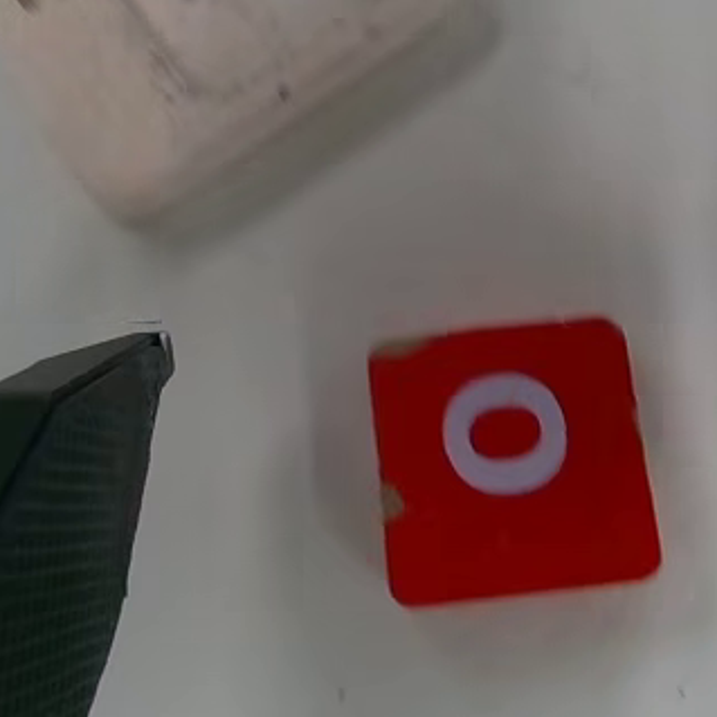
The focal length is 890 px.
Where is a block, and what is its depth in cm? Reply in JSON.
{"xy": [515, 459], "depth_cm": 10.8}
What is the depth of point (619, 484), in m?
0.108
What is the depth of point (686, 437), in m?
0.129
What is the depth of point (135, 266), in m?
0.137
